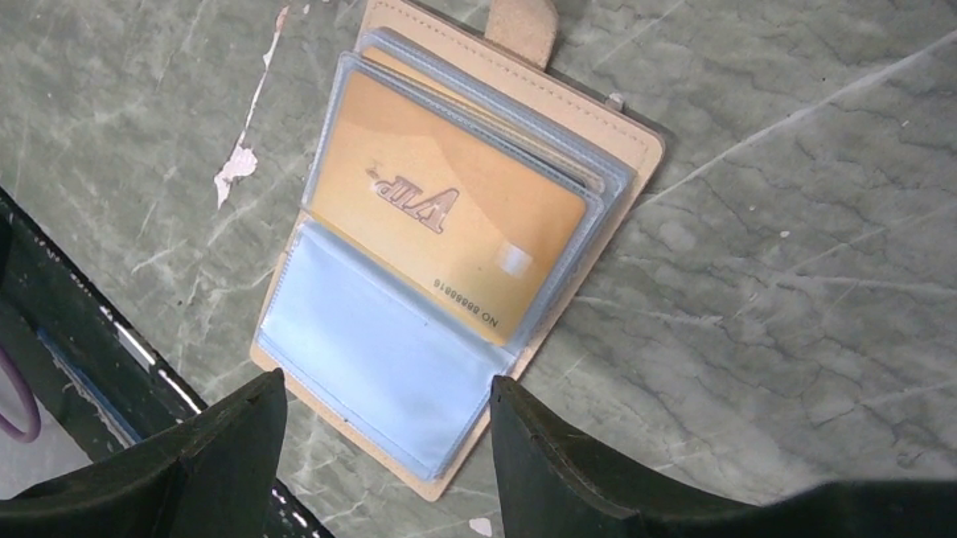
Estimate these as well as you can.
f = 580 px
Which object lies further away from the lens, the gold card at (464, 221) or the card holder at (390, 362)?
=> The card holder is the farther one.
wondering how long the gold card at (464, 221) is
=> 8.6 cm.
